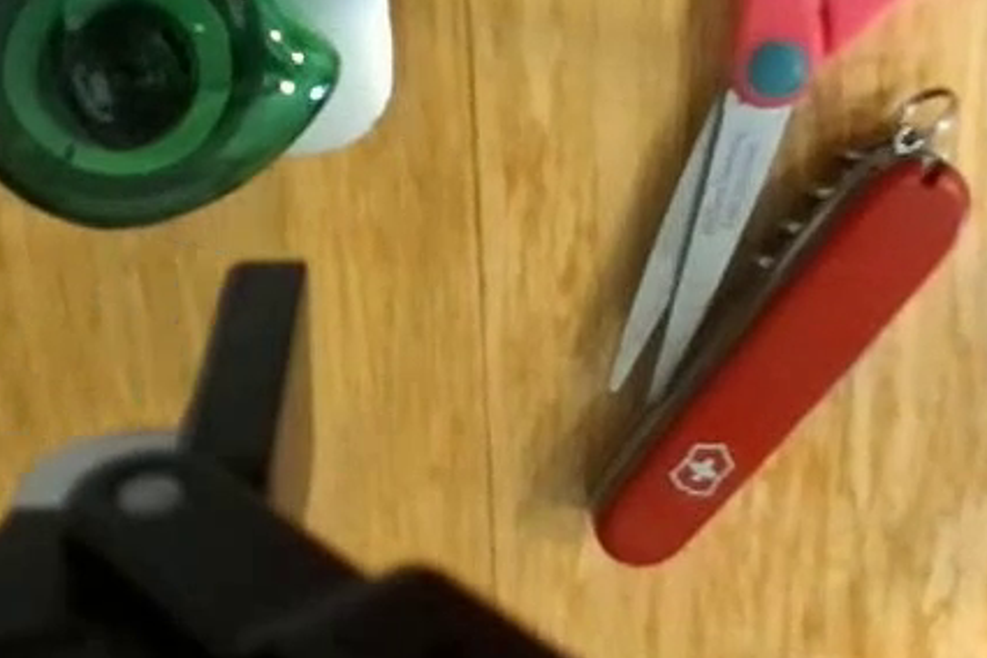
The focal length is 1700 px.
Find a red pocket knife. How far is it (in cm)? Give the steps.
Pixel: (856, 256)
Edges: (603, 545), (943, 153)
Span in pixels = √((943 − 603)² + (545 − 153)²) = 519 px
Real span ≈ 8.8 cm
Depth = focal length × real span ÷ span in pixels = 1700 × 8.8 ÷ 519 = 28.8 cm
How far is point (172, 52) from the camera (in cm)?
24.4
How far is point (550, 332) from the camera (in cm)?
29.7
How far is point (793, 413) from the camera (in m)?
0.285
